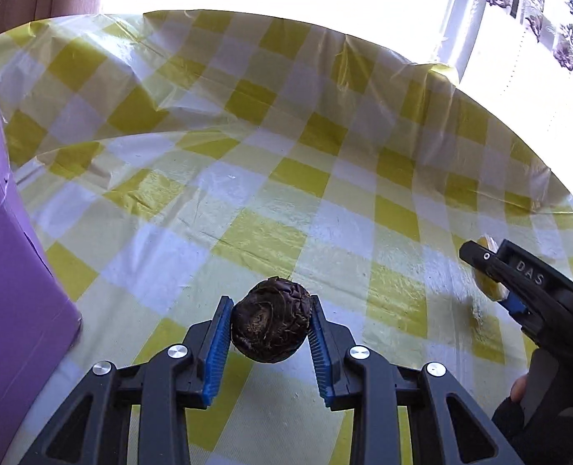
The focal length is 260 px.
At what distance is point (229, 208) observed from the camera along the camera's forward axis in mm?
207

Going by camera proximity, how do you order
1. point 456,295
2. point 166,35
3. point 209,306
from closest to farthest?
1. point 209,306
2. point 456,295
3. point 166,35

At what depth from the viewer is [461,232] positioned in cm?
28.7

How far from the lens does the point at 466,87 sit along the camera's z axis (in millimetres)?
327

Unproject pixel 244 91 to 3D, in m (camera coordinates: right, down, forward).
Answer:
(-0.057, -0.202, 0.325)

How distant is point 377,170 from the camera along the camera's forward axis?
1.106ft

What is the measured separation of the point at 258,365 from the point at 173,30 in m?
0.441

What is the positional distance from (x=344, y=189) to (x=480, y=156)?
242mm

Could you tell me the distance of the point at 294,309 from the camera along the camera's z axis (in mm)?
105

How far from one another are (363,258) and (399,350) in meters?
0.082

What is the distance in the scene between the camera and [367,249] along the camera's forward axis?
213 mm

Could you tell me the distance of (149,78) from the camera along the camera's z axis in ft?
0.822

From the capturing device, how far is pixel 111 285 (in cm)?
13.1

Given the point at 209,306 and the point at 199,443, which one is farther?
the point at 209,306

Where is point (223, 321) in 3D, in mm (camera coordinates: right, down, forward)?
(-25, 35, 96)

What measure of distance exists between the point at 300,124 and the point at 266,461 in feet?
1.206

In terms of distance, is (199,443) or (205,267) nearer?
(199,443)

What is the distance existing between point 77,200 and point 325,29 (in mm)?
356

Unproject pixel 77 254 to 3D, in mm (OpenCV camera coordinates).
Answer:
(-146, 14, 136)

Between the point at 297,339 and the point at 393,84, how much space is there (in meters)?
0.336

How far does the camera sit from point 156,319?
0.414 feet

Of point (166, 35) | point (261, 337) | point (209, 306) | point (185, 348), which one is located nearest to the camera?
point (185, 348)

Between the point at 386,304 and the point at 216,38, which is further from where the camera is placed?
the point at 216,38
